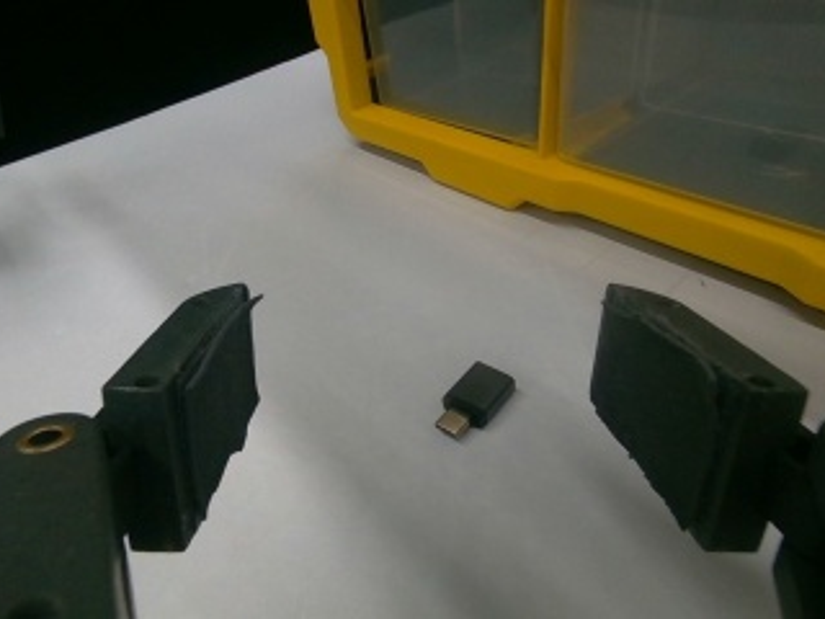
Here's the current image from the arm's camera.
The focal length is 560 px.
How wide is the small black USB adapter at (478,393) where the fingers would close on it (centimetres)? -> I'd estimate 1.4 cm.
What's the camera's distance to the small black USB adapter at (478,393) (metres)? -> It's about 0.168 m away.
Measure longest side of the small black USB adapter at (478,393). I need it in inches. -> Roughly 1.0 in.
